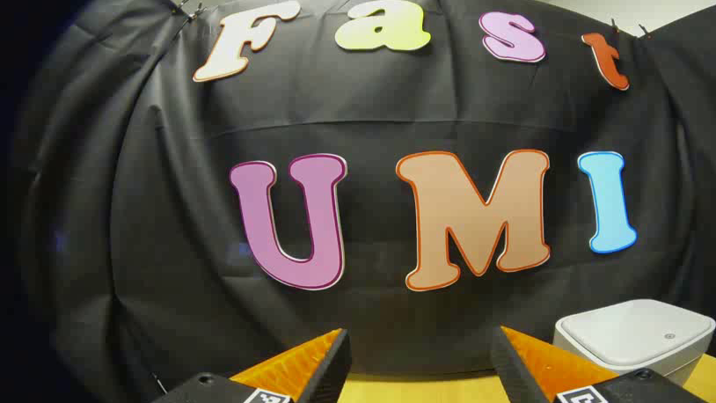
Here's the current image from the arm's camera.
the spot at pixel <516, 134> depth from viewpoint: 0.522 m
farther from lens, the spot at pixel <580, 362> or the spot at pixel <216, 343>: The spot at pixel <216, 343>
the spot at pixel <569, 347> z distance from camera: 0.221 m
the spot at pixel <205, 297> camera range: 0.568 m
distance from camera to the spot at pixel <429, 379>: 0.531 m
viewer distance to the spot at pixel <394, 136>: 0.554 m
